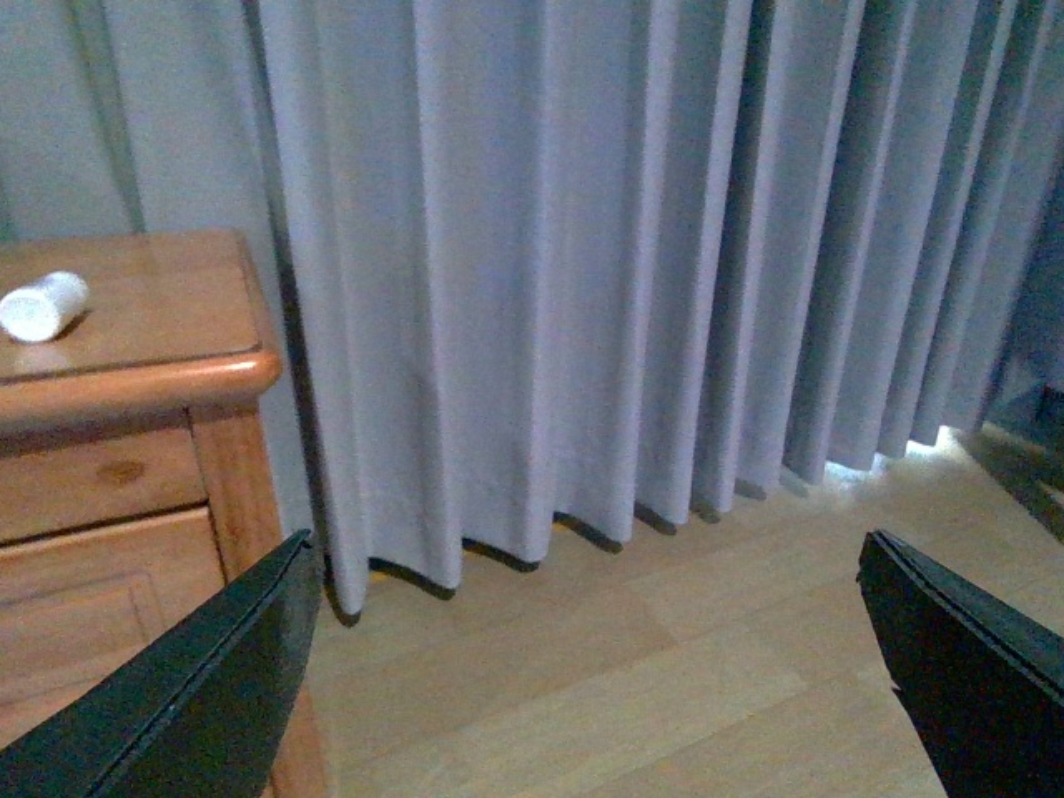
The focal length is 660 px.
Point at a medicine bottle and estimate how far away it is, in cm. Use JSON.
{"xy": [45, 305], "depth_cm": 37.3}
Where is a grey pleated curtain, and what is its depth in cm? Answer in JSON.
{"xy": [581, 268], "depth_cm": 86.5}
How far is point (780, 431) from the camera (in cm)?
110.9
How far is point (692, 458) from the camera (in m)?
1.031
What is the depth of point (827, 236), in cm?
101.9
